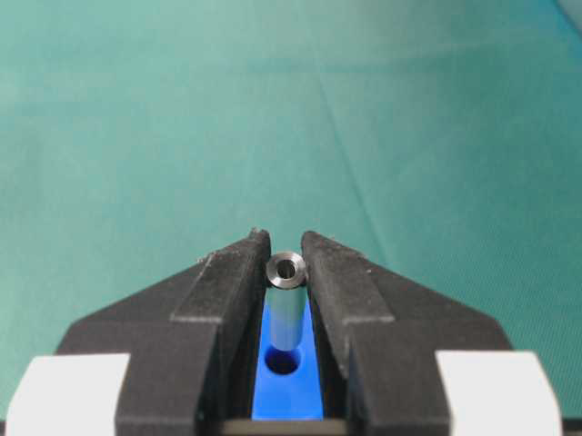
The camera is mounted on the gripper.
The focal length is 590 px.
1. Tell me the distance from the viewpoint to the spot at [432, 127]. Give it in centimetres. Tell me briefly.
34.7cm, roughly.
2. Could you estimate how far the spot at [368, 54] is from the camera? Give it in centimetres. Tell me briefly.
Roughly 37.6cm from the viewpoint.
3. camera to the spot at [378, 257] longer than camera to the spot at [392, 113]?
no
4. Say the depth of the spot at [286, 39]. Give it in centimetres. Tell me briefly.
Roughly 38.0cm.
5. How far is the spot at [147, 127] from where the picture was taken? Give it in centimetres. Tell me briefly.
Maybe 33.3cm.
